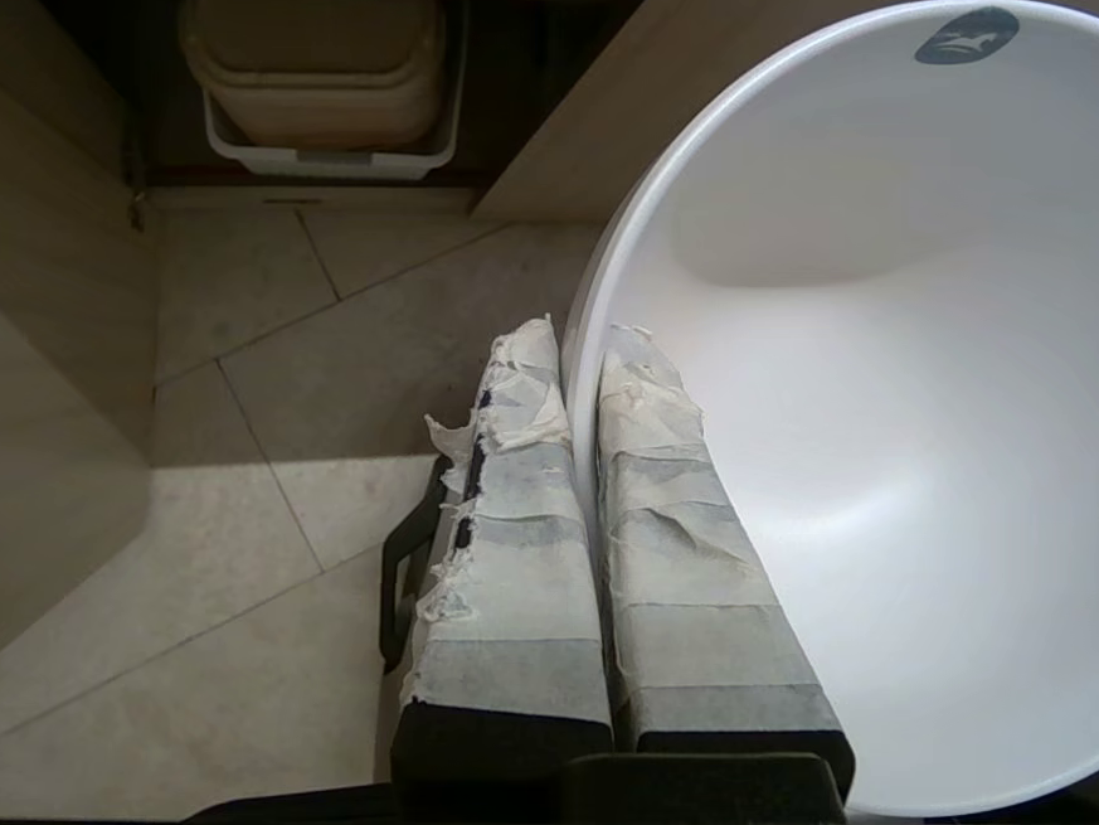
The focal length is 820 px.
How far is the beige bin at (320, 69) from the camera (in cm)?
73.3
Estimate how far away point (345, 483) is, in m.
1.139
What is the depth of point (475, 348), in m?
1.161
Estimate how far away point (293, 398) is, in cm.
112.0
